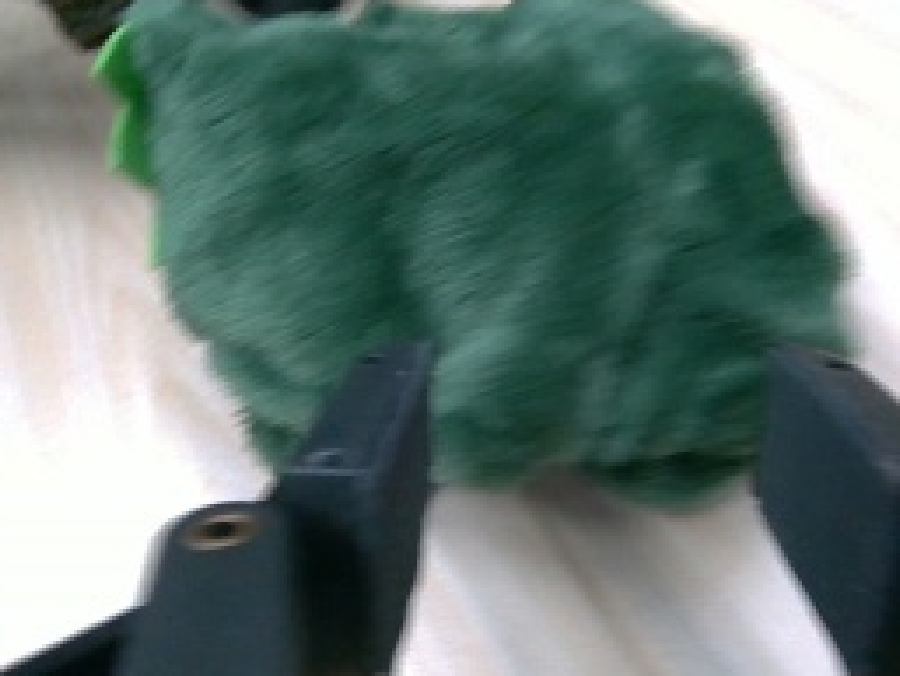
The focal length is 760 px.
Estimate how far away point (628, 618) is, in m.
0.158
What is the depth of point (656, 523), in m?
0.168
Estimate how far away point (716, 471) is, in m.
0.158
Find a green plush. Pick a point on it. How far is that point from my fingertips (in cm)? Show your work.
Where the fingertips would meet: at (580, 383), depth: about 11.2 cm
Green plush: at (488, 180), depth: about 13.2 cm
Ahead = object depth - fingertip depth = 13.2 - 11.2 = 2.0 cm
Right of the fingertips: about -1.4 cm
Down from the fingertips: about -3.4 cm
Total distance = sqrt(ahead^2 + right^2 + down^2) = sqrt(2.0^2 + (-1.4)^2 + (-3.4)^2) = 4.2 cm
